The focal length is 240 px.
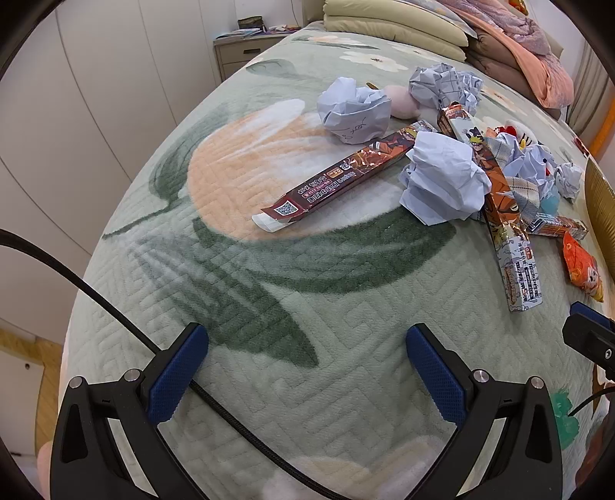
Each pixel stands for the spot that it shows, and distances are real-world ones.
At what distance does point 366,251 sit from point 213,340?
0.093 metres

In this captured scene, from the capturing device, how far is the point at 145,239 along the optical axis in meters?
0.137

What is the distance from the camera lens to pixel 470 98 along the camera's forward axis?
187 millimetres

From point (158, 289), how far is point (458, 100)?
0.275 m

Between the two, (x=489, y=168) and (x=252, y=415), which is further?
(x=489, y=168)

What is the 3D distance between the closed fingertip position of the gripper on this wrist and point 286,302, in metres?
0.022

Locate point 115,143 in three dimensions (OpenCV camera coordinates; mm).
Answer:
(-715, -430, 602)

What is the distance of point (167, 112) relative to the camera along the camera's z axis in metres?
0.829

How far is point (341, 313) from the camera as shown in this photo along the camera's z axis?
11.1cm

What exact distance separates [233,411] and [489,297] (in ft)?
0.509

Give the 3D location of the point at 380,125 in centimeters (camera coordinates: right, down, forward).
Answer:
(6.0, -10.4, 16.0)

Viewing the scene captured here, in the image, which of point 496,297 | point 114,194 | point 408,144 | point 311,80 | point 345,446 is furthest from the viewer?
point 114,194

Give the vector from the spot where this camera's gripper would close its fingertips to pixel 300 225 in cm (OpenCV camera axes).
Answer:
(-0.3, -5.3, 0.5)

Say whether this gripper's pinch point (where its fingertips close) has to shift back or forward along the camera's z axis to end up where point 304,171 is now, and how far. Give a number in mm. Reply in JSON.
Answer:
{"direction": "forward", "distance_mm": 27}

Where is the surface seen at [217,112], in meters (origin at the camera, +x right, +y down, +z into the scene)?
(-0.097, -0.160, 0.215)

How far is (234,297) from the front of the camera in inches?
4.61

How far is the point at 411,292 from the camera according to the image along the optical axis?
0.115 m

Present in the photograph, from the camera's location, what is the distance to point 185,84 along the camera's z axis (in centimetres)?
86.7

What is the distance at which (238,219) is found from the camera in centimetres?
14.0

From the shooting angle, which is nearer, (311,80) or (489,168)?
(489,168)

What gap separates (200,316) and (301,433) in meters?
0.076

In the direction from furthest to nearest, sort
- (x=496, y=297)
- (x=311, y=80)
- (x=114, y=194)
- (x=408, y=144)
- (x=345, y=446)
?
1. (x=114, y=194)
2. (x=311, y=80)
3. (x=408, y=144)
4. (x=496, y=297)
5. (x=345, y=446)

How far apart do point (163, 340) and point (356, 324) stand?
10.2 cm

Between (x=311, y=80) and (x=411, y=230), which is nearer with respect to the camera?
(x=411, y=230)

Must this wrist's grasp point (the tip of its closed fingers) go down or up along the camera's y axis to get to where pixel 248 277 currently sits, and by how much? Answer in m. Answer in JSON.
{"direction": "up", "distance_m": 0.024}

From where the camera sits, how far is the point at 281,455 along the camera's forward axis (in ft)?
0.261

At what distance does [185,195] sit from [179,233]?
35mm
